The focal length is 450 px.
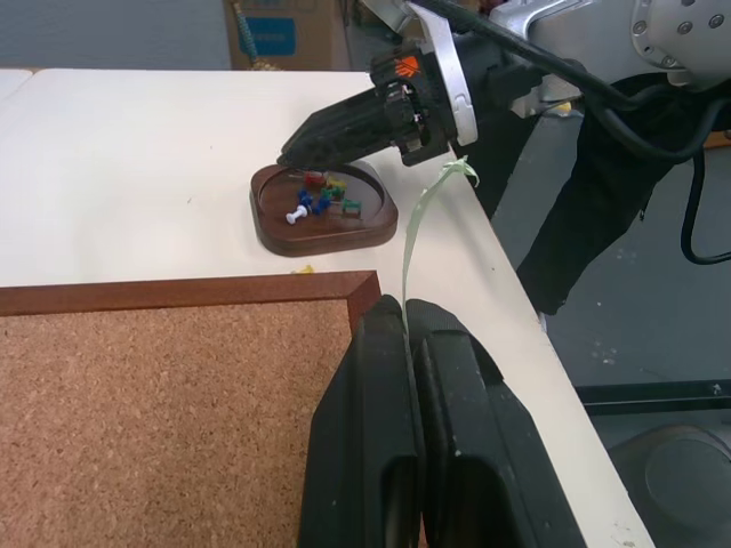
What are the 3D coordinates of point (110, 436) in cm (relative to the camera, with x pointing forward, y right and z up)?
(16.5, -9.5, -6.0)

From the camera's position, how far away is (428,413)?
0.210 ft

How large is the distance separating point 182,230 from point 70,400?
0.423 feet

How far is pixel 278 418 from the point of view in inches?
6.92

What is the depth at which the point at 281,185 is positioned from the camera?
11.65 inches

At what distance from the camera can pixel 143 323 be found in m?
0.205

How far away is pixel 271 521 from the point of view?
0.149 metres

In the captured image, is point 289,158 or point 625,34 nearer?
point 625,34

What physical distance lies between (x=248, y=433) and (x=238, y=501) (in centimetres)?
2.5

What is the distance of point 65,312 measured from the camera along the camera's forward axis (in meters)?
0.206

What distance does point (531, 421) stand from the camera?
0.065 m

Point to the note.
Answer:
(416,218)

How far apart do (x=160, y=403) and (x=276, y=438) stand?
49 mm

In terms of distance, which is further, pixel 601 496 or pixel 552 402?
pixel 552 402

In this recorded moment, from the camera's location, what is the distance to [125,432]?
167 mm

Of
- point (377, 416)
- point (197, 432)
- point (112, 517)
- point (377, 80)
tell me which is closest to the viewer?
point (377, 416)

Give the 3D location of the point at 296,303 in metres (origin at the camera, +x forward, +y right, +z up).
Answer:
(0.220, -0.034, -0.014)

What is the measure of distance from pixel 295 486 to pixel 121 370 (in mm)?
89
